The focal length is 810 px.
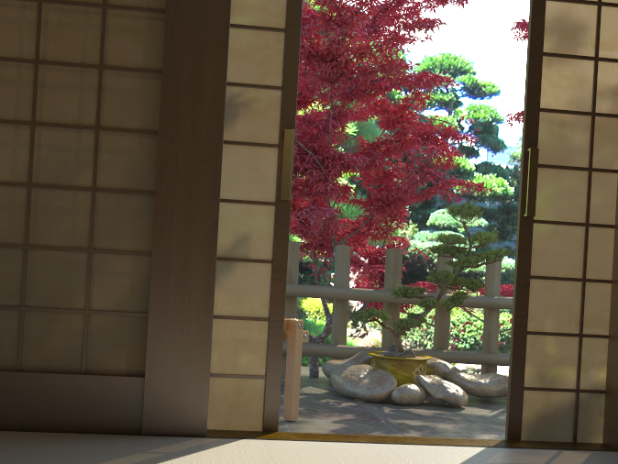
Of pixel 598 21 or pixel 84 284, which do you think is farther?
pixel 598 21

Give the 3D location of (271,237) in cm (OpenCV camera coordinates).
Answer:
(-16, 3, 351)

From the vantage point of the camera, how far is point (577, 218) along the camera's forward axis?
3712 millimetres

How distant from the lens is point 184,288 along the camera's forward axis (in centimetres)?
325

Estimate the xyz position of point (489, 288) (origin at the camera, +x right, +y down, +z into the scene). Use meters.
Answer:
(1.40, 0.44, 6.34)

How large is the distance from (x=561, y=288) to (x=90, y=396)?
2.11 m

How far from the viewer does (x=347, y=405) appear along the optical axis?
16.1 feet

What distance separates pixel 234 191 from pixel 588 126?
5.33 feet

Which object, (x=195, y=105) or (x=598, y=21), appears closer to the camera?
(x=195, y=105)

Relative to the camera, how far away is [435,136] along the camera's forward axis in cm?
737

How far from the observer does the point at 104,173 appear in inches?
130

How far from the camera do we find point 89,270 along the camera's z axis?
328cm

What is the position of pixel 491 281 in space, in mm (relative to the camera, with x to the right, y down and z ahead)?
(1409, 383, 6338)

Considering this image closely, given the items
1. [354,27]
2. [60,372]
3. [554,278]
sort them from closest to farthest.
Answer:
[60,372] < [554,278] < [354,27]

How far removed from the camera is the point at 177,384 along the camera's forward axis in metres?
3.23

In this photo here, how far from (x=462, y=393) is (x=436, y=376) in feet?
0.85

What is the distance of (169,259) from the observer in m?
3.24

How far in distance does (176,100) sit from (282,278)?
868mm

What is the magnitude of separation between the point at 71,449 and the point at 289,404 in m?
1.60

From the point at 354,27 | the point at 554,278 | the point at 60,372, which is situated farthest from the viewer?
the point at 354,27

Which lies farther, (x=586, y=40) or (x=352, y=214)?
(x=352, y=214)

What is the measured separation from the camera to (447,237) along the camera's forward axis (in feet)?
17.7

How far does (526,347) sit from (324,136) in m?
3.29
